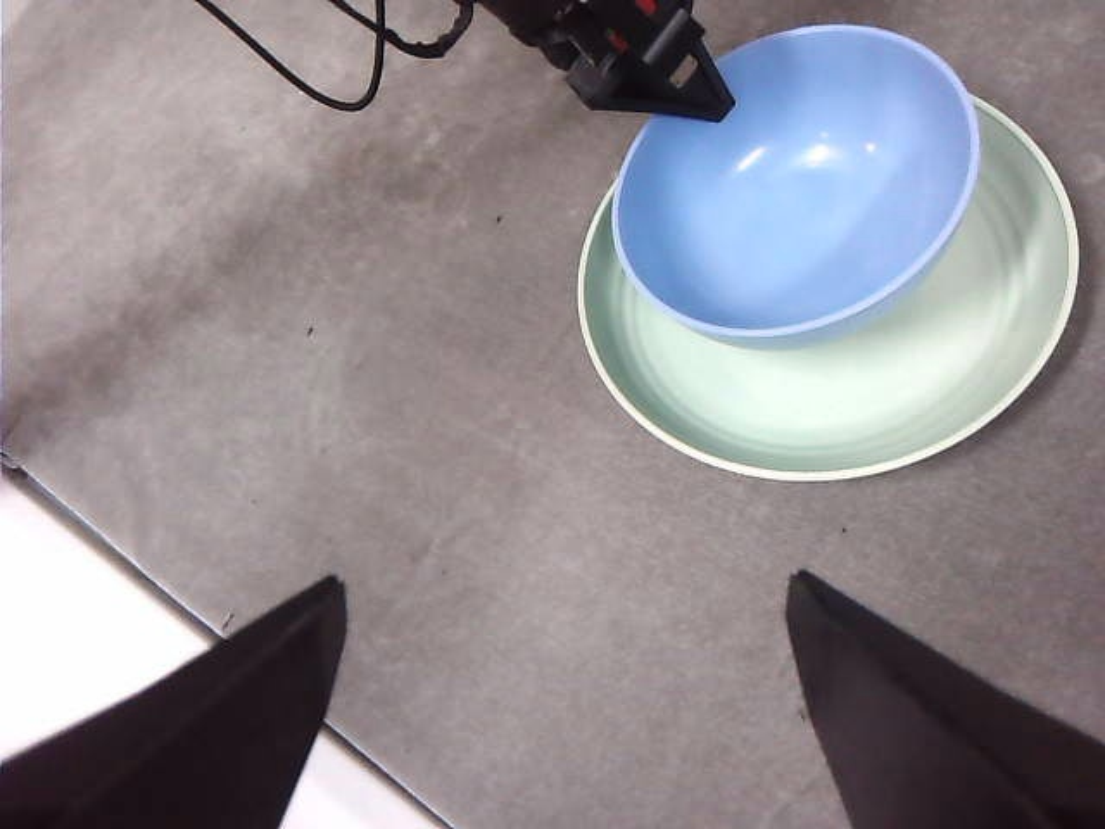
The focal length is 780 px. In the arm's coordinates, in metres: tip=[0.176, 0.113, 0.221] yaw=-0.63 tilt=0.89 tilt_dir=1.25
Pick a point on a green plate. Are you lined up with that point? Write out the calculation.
Green plate: at (864, 406)
Going straight down, the gripper lands at: (752, 722)
Error right in the image ≈ 0.058 m
Error up in the image ≈ 0.119 m
Image right, in the arm's axes = (cos(yaw), sin(yaw)) = (cos(-0.63), sin(-0.63)) = (0.808, -0.589)
Image up, in the arm's axes = (-sin(yaw), cos(yaw)) = (0.589, 0.808)
Move = error right × image right + error up × image up = 0.058 × (0.808, -0.589) + 0.119 × (0.589, 0.808) = (0.117, 0.062) m
New position = tip + move = (0.176, 0.113) + (0.117, 0.062) = (0.293, 0.175) m
Distance to move = √(0.117² + 0.062²) = 0.132 m
Lined up (within 0.02 m)? 0.132 ≥ 0.02, so no
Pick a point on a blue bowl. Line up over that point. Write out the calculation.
Blue bowl: at (795, 173)
Going straight down, the gripper lands at: (752, 722)
Error right in the image ≈ 0.044 m
Error up in the image ≈ 0.229 m
Image right, in the arm's axes = (cos(yaw), sin(yaw)) = (cos(-0.63), sin(-0.63)) = (0.808, -0.589)
Image up, in the arm's axes = (-sin(yaw), cos(yaw)) = (0.589, 0.808)
Move = error right × image right + error up × image up = 0.044 × (0.808, -0.589) + 0.229 × (0.589, 0.808) = (0.170, 0.159) m
New position = tip + move = (0.176, 0.113) + (0.170, 0.159) = (0.346, 0.272) m
Distance to move = √(0.170² + 0.159²) = 0.233 m
Lined up to begin with (within 0.02 m)? 0.233 ≥ 0.02, so no
